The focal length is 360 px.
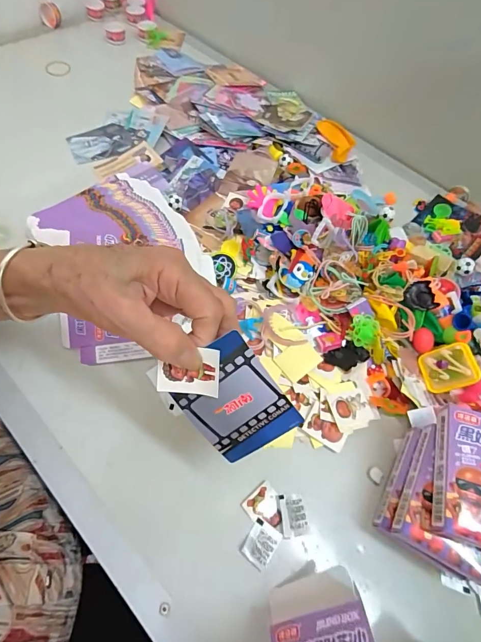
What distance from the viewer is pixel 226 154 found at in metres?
0.513

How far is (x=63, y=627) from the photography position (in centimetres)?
32.1

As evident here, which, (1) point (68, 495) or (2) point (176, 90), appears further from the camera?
(2) point (176, 90)

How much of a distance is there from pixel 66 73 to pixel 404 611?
2.755ft

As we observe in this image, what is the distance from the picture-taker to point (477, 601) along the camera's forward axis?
300 mm

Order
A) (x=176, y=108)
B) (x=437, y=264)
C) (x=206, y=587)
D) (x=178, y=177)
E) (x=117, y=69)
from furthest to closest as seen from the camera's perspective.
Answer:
(x=117, y=69)
(x=176, y=108)
(x=178, y=177)
(x=437, y=264)
(x=206, y=587)

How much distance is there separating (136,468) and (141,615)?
0.330 feet

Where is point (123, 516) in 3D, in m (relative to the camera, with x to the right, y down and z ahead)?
(-0.097, 0.159, 0.292)

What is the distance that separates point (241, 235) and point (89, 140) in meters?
0.276

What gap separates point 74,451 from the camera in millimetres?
309

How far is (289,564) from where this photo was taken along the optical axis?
29.2 centimetres

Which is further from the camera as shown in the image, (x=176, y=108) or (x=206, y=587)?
(x=176, y=108)

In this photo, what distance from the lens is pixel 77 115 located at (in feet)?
1.867

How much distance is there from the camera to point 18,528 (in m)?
0.297

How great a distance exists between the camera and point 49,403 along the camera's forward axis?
12.76 inches

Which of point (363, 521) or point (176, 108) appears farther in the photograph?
point (176, 108)

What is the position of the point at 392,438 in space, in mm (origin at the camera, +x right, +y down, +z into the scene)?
(144, 113, 359)

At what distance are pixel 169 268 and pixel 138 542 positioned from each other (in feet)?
0.736

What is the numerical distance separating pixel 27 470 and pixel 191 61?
69.9 centimetres

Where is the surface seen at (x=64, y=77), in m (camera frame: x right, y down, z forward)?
(-0.305, -0.419, 0.590)

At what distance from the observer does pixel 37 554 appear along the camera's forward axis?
0.980 feet

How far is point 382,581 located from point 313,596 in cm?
7.0

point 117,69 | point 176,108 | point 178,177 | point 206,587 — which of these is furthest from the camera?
point 117,69
